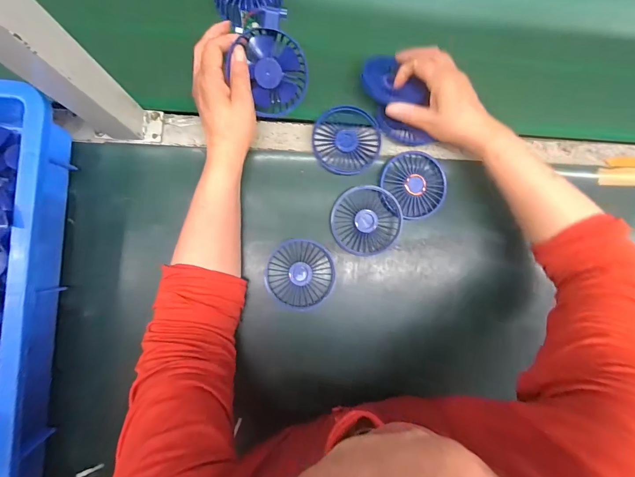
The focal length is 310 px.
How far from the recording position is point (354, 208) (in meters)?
0.407

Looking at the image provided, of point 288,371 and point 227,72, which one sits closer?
point 227,72

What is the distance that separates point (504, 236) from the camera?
464 millimetres

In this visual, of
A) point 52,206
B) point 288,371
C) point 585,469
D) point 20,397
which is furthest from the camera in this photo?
point 288,371

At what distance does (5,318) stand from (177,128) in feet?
0.874

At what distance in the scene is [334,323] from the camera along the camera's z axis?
448 mm

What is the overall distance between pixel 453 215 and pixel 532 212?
3.85 inches

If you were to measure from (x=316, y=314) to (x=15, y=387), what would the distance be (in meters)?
0.320

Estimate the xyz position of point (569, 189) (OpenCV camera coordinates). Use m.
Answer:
(0.269, -0.053, 0.337)

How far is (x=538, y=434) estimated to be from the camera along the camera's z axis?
194mm

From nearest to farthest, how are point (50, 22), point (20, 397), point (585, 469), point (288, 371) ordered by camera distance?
point (585, 469)
point (50, 22)
point (20, 397)
point (288, 371)

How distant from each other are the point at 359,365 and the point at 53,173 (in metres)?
0.443

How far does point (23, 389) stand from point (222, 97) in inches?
13.80

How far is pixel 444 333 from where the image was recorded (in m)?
0.422

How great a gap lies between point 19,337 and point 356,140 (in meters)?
0.415

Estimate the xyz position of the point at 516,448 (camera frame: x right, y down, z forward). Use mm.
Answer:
(125, 132, 197)

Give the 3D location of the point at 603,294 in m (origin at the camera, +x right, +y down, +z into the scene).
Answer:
(0.258, 0.051, 0.284)

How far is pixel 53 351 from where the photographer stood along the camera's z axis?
36.8 cm

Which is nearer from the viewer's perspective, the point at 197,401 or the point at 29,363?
the point at 197,401

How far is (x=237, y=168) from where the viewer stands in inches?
14.32

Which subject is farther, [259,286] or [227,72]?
[259,286]

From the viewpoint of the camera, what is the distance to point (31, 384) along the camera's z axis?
0.323m

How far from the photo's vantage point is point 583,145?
43.7 centimetres
